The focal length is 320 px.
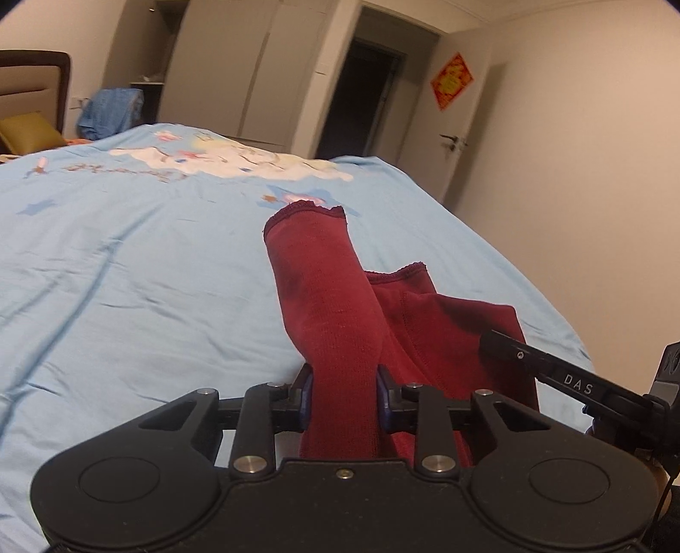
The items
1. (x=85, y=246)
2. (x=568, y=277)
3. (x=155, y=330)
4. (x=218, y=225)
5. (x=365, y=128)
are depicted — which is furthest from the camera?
(x=365, y=128)

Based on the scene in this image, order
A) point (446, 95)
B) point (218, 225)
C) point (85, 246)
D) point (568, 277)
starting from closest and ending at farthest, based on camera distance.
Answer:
point (85, 246)
point (218, 225)
point (568, 277)
point (446, 95)

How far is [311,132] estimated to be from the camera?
269.5 cm

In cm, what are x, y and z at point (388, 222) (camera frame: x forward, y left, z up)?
(84.0, -12.7, 14.2)

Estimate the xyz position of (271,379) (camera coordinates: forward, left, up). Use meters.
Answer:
(0.301, 0.067, -0.100)

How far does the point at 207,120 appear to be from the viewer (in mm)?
2449

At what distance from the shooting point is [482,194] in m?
2.303

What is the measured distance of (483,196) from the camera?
7.540 ft

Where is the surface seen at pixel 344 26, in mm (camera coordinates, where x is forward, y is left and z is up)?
(2241, -27, 2233)

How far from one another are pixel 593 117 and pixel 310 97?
2.240 meters

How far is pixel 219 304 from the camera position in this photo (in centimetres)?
37.8

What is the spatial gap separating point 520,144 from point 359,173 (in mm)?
1400

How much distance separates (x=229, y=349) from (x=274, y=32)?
9.621 feet

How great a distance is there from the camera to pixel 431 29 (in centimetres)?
232.0

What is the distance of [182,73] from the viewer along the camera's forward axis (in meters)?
2.203

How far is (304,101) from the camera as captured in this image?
2.544m

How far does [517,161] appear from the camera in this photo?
1.953 meters

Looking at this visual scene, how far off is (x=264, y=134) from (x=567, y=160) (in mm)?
2397

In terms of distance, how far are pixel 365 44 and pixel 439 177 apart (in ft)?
8.177

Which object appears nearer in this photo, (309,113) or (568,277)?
(568,277)

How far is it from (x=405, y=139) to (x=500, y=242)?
4.596 ft

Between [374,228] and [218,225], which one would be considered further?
[374,228]

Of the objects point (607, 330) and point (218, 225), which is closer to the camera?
point (218, 225)
